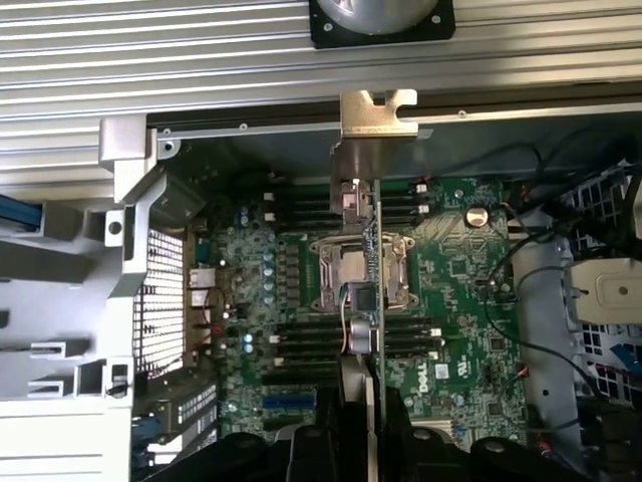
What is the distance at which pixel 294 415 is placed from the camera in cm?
36.7

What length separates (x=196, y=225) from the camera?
376 millimetres

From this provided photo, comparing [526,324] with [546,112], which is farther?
[526,324]

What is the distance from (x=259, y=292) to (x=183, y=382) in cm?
10.6

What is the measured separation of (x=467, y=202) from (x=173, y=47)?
1.219 feet

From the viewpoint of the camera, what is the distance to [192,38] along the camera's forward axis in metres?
0.45

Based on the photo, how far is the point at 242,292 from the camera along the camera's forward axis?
386 mm

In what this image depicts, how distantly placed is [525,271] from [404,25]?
0.29 m

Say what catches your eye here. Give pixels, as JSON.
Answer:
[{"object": "gpu", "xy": [375, 263]}]

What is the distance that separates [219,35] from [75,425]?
0.45 meters

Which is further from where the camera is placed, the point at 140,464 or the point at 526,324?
the point at 526,324

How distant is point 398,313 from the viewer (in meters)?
0.38

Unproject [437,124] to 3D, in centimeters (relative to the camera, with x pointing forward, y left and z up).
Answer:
(24.9, -7.4, 7.7)

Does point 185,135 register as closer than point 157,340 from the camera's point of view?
Yes

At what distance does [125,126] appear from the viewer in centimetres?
25.4

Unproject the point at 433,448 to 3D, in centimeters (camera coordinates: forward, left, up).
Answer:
(9.3, -2.7, -4.8)

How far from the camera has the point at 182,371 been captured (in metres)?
0.33

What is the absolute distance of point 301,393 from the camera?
0.37m
